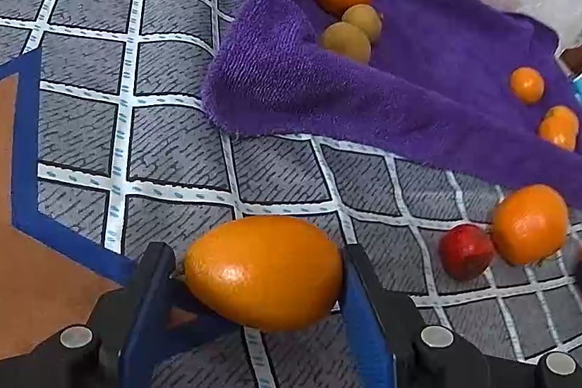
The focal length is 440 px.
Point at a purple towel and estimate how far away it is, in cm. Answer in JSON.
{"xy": [432, 97], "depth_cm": 18.2}
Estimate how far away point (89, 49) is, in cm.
16.6
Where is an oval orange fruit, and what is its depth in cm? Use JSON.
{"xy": [268, 272], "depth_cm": 10.2}
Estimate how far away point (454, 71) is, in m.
0.29
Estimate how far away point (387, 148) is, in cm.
19.9
